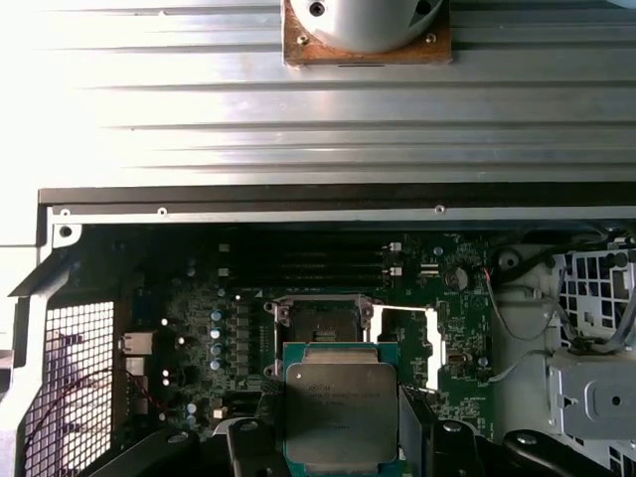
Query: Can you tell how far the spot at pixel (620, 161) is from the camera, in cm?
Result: 35.9 centimetres
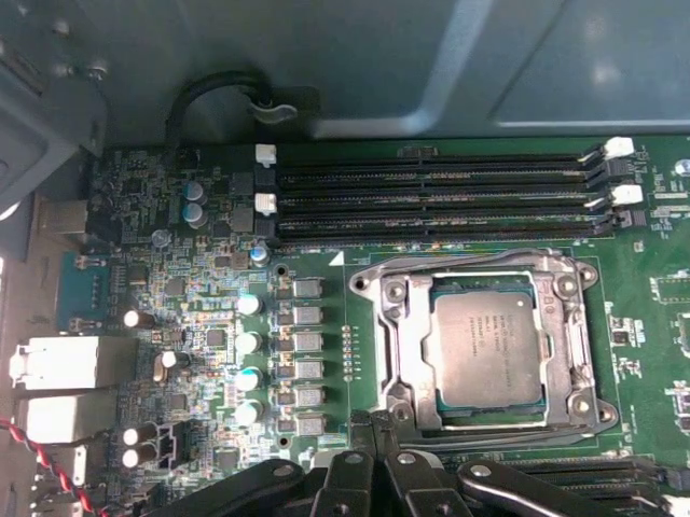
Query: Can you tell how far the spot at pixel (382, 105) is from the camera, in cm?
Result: 17.1 centimetres
